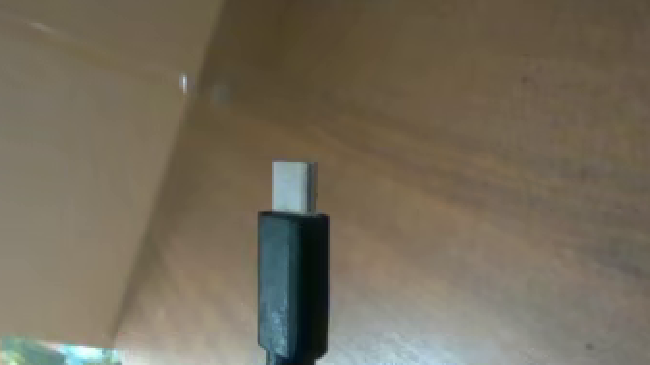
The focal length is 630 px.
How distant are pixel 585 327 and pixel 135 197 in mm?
677

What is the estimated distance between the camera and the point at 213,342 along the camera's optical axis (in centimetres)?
62.7

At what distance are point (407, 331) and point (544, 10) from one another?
0.721 feet

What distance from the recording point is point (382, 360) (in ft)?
1.397

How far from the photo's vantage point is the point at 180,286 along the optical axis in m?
0.729

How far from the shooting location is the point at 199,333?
2.158ft

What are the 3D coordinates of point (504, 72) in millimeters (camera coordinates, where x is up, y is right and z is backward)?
(70, 114, -403)

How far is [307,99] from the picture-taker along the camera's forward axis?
596mm

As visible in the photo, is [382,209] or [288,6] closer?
[382,209]

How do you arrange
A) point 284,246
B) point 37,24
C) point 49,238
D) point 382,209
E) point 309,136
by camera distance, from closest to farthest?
point 284,246, point 382,209, point 309,136, point 37,24, point 49,238

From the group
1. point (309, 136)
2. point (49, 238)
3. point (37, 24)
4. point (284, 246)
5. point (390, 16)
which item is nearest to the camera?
point (284, 246)

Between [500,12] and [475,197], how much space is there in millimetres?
127

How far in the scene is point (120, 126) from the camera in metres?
0.826

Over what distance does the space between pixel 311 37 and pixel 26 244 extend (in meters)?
0.494

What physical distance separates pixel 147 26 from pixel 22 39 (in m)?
0.153

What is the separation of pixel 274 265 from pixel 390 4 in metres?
0.472

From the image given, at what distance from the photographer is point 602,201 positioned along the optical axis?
326 millimetres

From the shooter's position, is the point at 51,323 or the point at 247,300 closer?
the point at 247,300

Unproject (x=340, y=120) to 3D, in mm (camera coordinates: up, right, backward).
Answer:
(53, 13, -539)

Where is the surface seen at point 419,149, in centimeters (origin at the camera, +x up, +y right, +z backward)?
(2.3, 6.7, -44.9)

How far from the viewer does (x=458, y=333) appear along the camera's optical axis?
14.99 inches

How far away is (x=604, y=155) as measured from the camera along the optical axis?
33.2cm

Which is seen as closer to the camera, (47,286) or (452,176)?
(452,176)
